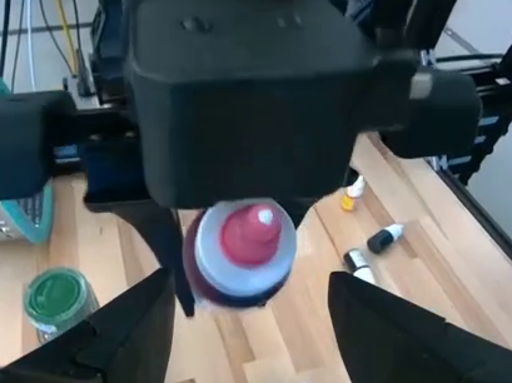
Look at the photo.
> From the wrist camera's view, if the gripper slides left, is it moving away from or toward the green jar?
toward
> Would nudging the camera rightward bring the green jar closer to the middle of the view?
no
